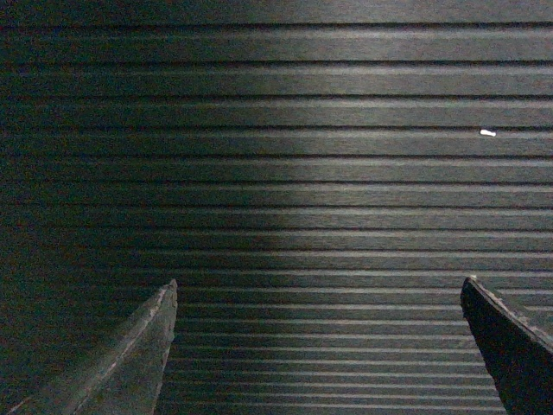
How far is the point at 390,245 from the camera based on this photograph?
1.042ft

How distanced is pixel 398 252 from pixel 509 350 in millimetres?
250

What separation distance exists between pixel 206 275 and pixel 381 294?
0.571 ft

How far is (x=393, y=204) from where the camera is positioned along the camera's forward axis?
0.296 metres

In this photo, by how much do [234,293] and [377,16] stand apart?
26.8 cm

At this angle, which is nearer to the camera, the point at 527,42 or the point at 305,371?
the point at 527,42

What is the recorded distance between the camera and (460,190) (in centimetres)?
29.0

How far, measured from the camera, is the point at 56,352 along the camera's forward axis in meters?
0.370

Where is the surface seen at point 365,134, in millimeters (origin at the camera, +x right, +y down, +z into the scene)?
(64, -61, 268)

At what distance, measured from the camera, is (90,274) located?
340mm

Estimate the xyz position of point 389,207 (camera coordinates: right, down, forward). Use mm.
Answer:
(92, -5, 300)

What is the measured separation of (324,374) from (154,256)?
0.241 m

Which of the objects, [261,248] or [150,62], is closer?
[150,62]

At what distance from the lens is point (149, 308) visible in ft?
0.280

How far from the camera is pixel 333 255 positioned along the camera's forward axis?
0.326 meters

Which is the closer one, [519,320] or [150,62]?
[519,320]

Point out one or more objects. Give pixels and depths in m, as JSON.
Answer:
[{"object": "small white fleck", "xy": [489, 133], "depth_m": 0.264}]

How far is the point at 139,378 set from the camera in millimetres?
79
